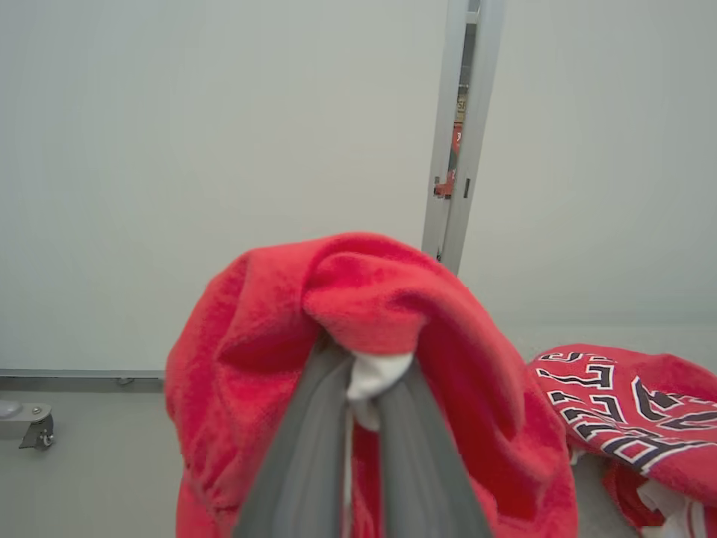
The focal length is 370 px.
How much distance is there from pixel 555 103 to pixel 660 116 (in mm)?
196

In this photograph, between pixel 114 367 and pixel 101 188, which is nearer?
pixel 101 188

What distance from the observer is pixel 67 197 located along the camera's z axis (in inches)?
24.26

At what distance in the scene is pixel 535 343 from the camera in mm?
456

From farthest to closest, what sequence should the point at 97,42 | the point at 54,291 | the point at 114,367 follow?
1. the point at 114,367
2. the point at 54,291
3. the point at 97,42

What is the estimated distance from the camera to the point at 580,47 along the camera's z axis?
584mm

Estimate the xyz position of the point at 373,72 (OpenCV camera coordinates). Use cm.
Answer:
(2.4, -31.3, 58.2)

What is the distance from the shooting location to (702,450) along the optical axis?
20.6cm

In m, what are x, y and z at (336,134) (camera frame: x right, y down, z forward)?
(-0.037, -0.226, 0.615)

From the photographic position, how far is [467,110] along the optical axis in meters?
0.624

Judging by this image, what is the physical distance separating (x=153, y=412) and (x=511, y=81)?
93.6 cm

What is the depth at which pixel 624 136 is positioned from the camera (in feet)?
2.119

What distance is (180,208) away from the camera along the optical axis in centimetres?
64.0

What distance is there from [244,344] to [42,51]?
28.34 inches

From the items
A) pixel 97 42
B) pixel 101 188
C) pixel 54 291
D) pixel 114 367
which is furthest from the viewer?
pixel 114 367

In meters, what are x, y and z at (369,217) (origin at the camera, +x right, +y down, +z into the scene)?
(0.020, -0.094, 0.676)

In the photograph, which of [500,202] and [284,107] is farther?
[500,202]

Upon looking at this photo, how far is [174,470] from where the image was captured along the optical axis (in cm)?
64.7

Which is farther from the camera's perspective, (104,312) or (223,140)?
(104,312)

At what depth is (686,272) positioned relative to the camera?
76.6 cm

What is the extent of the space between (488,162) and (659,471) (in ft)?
1.785

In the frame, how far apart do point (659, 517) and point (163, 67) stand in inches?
29.85

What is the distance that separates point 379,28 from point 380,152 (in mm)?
184
